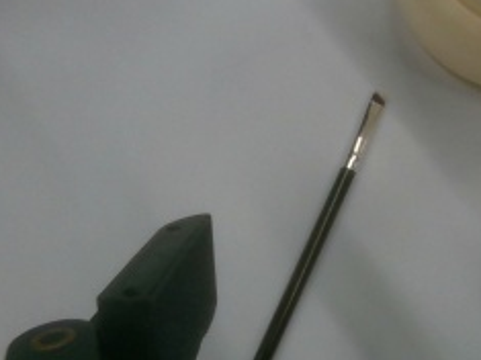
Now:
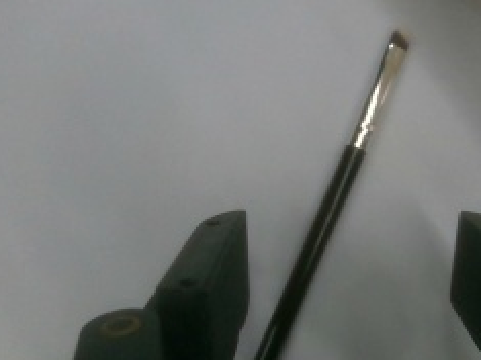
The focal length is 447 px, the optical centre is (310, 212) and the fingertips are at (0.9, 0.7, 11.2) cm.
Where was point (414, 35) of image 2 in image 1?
[388, 96]
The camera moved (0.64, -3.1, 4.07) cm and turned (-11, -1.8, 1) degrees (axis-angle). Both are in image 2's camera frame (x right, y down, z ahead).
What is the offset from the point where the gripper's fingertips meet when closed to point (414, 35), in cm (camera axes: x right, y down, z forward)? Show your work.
Same point in image 1: (388, 96)
Lens distortion: small
With the camera's turn undone = (388, 96) rotated by (11, 1.8, -1) degrees = (406, -4)
Parallax in y = -4 − 35 = -39 px
Pixels from centre = -4 − 212 = -216 px
Depth = (focal length × move down − pixels from centre × move ahead) / parallax = (447 × (-3.1) − (-216) × 4.07) / (-39) = (-1385.7 − (-879.12)) / (-39) = -506.58 / (-39) = 13.0 cm
Right of the camera = (x − centre x) × depth / focal length = (414 − 310) × 13.0 / 447 = 3.0 cm
Down from the camera = (y − centre y) × depth / focal length = (35 − 212) × 13.0 / 447 = -5.1 cm
Offset = (right, down, depth) − fingertips = (3.0, -5.1, 13.0) − (0.9, 0.7, 11.2) = (2.1, -5.8, 1.8) cm
Would the fingertips close on that exact spot? no
